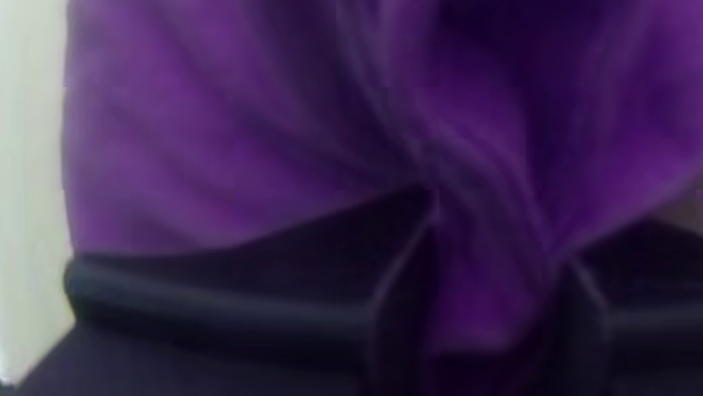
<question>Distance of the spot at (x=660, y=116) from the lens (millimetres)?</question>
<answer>78 millimetres</answer>
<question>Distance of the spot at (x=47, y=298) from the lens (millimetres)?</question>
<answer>385 millimetres</answer>
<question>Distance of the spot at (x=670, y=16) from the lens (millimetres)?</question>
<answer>73 millimetres</answer>
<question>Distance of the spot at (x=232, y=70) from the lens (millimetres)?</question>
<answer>137 millimetres</answer>
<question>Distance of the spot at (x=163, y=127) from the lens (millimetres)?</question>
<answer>151 millimetres</answer>
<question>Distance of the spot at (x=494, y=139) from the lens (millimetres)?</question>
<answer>84 millimetres</answer>
